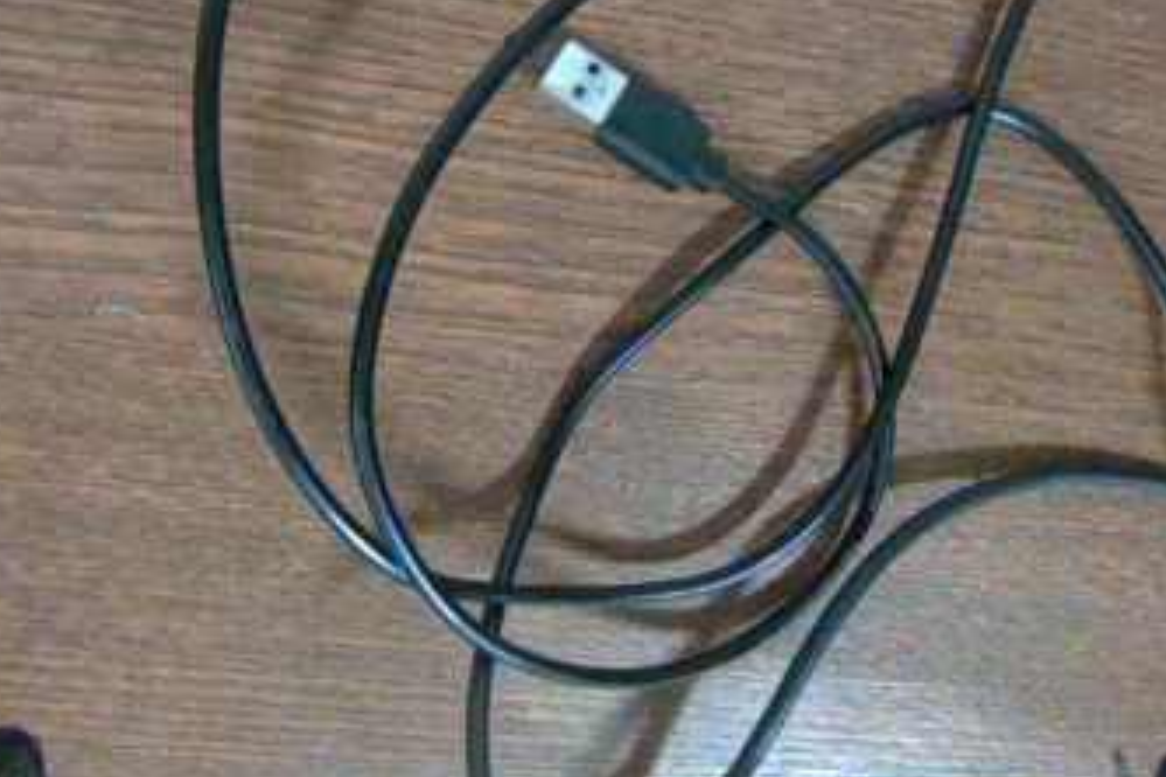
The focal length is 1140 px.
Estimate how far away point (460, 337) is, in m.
0.20
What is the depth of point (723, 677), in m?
0.21
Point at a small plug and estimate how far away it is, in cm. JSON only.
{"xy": [642, 120], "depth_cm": 19.8}
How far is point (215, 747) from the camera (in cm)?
19.9
